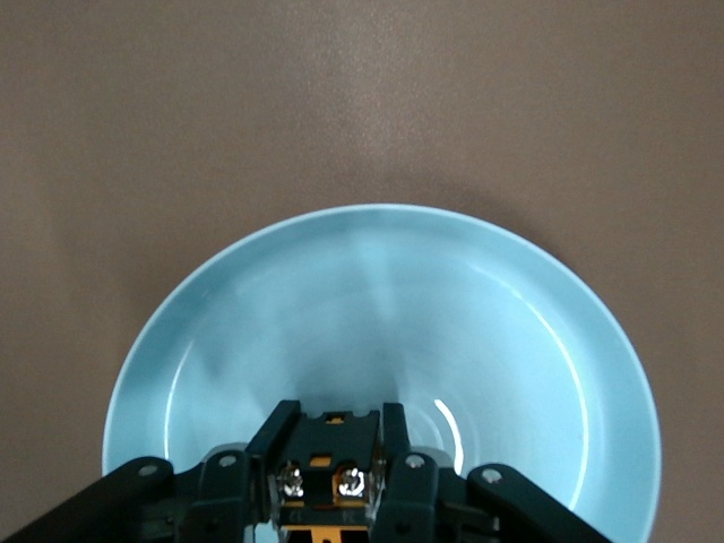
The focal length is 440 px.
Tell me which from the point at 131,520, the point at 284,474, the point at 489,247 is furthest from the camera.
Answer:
the point at 489,247

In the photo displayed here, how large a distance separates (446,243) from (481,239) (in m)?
0.01

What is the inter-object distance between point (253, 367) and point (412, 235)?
0.238 feet

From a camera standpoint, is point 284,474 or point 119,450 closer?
point 284,474

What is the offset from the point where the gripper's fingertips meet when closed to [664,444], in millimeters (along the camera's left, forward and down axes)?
(-126, 4, 3)

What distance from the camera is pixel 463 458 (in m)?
0.16

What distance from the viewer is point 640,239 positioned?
155 millimetres

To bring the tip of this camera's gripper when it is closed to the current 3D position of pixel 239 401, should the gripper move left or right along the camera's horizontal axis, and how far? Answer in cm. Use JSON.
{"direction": "left", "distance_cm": 3.5}

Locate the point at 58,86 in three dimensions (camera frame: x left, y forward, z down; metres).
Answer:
(0.103, 0.145, -0.063)

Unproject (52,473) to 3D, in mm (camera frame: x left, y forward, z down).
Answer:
(121, 167, 76)

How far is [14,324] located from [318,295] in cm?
11.2

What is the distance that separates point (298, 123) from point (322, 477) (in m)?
0.11

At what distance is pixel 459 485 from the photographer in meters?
0.11

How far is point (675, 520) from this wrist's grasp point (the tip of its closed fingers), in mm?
139

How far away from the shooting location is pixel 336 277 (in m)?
0.15

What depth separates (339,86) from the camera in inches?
5.75

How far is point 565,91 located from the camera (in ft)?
0.48

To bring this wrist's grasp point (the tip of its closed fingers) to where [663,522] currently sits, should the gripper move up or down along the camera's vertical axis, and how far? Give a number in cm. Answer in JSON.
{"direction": "down", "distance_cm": 3.6}

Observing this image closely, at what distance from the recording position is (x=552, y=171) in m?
0.15

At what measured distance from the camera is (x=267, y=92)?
0.15m

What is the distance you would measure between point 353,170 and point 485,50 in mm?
59

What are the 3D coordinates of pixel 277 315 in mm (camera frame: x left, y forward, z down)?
(31, 153, 13)

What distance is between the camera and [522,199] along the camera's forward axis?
15.2cm

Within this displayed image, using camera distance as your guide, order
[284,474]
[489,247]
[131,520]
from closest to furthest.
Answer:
1. [131,520]
2. [284,474]
3. [489,247]

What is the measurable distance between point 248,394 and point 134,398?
0.04 m

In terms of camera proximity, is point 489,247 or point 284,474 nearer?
point 284,474
